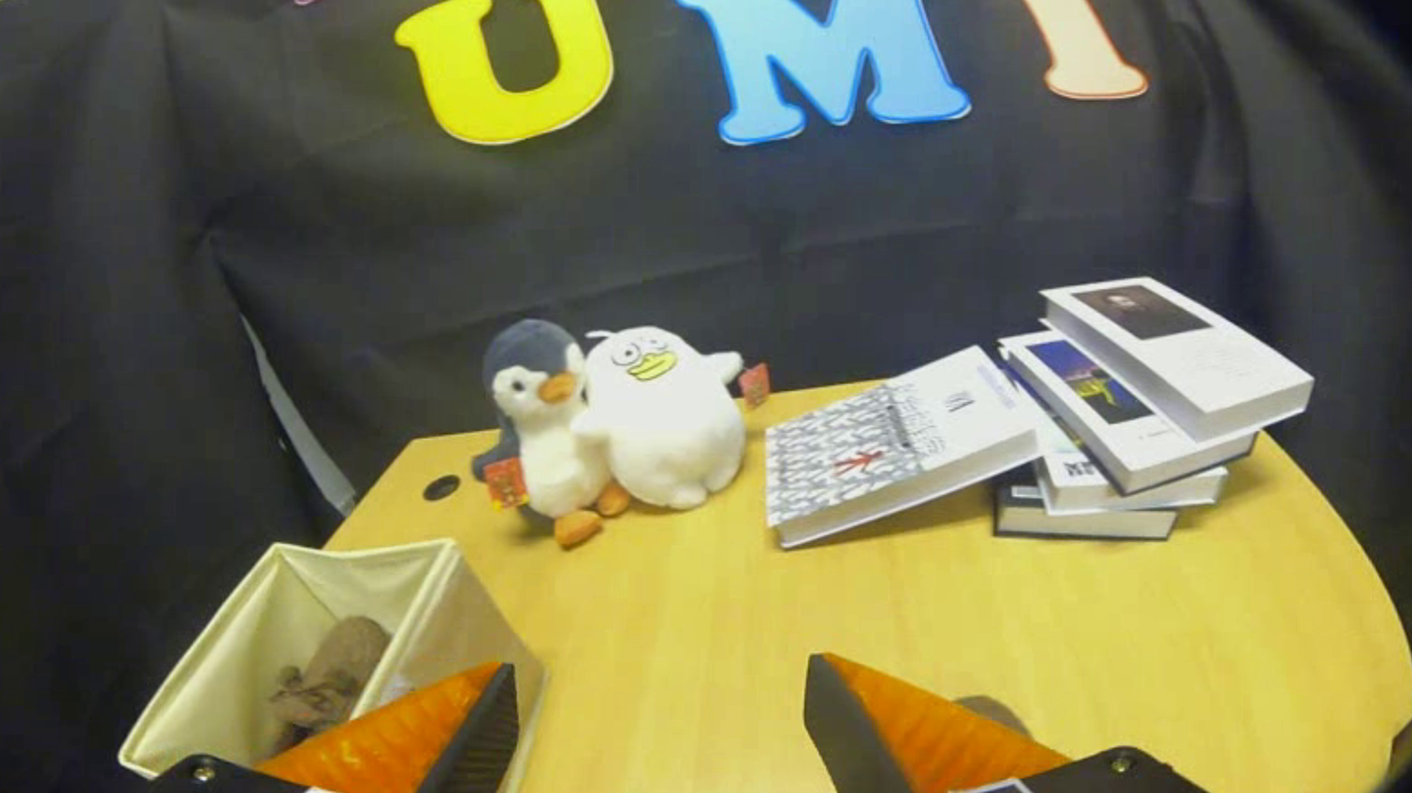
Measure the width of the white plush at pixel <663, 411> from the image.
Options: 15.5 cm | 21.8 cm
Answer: 15.5 cm
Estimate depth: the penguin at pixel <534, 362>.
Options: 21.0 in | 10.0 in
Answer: 21.0 in
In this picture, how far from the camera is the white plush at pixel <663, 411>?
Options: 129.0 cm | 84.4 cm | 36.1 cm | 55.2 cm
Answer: 55.2 cm
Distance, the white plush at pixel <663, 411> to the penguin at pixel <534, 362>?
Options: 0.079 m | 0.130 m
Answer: 0.130 m
